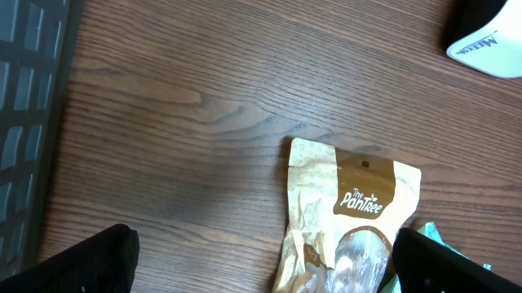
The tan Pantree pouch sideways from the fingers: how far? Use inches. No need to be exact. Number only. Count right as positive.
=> 3
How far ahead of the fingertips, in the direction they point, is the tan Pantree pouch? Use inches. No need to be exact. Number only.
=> 5
